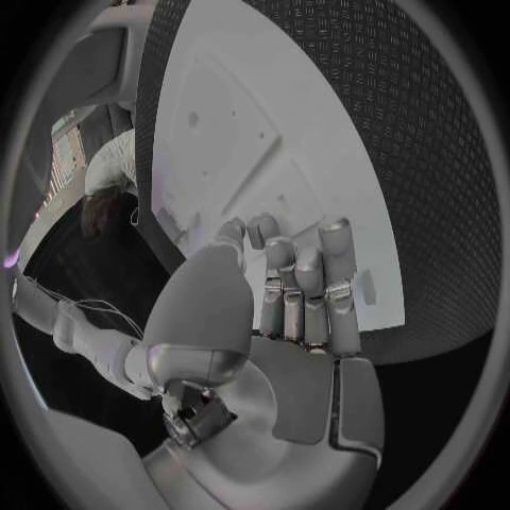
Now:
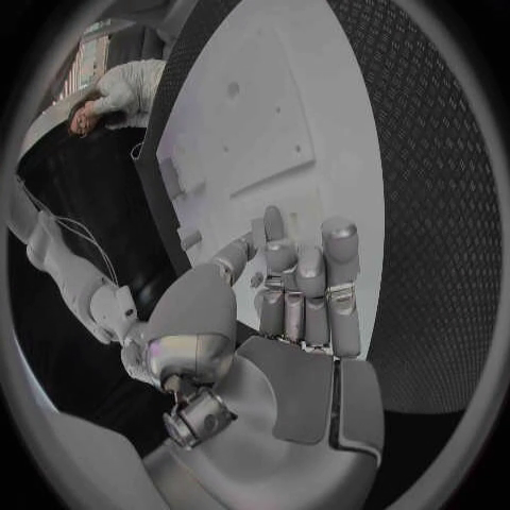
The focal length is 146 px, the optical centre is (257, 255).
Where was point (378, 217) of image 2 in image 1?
[359, 153]
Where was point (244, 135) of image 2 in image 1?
[215, 151]
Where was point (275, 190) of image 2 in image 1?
[258, 185]
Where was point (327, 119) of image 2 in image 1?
[277, 94]
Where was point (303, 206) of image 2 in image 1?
[285, 184]
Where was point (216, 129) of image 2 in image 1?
[191, 160]
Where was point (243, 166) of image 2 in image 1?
[224, 179]
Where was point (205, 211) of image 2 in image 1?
[207, 239]
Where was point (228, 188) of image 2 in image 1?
[219, 206]
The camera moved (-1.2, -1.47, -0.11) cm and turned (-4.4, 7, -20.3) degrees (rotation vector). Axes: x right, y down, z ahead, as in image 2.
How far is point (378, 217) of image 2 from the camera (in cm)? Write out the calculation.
In image 1: (359, 153)
Lens distortion: too large to triangulate
Depth ~ 8.8 cm
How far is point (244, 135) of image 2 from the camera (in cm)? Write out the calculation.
In image 1: (215, 151)
Lens distortion: too large to triangulate
Depth ~ 12.2 cm
